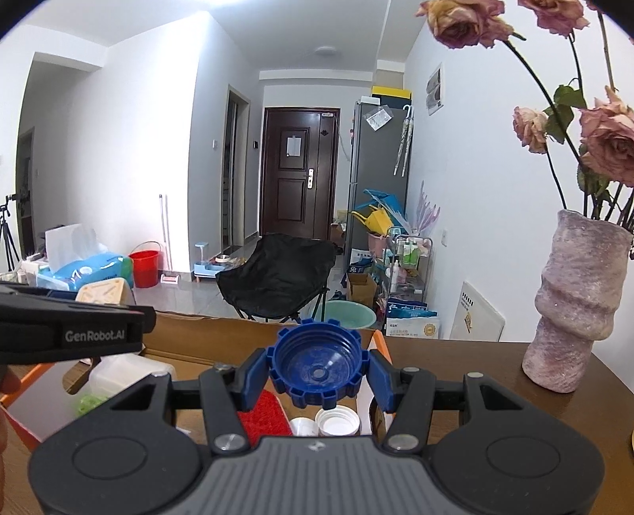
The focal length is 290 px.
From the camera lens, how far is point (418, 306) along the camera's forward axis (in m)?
1.760

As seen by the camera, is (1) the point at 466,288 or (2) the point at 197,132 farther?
(2) the point at 197,132

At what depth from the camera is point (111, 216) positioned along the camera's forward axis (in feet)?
8.002

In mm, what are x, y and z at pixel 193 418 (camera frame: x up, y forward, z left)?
(-133, 255, 125)

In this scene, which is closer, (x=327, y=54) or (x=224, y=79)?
(x=224, y=79)

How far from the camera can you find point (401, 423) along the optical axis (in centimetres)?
6.4

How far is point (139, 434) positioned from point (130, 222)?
10.090ft

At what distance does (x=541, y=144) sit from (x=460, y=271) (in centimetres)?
113.7

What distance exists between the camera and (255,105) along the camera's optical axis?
3.659m

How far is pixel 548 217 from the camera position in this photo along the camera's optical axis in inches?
25.79

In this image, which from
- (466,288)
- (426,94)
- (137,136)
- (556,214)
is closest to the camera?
(556,214)

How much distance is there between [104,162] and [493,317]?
11.238 ft

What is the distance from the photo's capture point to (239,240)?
377.7cm

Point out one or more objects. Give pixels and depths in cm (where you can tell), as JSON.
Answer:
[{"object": "clear container", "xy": [119, 372]}, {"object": "blue ribbed bottle cap", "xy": [317, 366], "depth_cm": 14.2}]

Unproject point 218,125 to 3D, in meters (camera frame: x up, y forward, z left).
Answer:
(1.719, 2.698, 1.069)

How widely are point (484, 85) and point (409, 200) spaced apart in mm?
1553

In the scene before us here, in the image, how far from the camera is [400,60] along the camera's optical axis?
101.73 inches

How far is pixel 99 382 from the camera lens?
0.728 ft
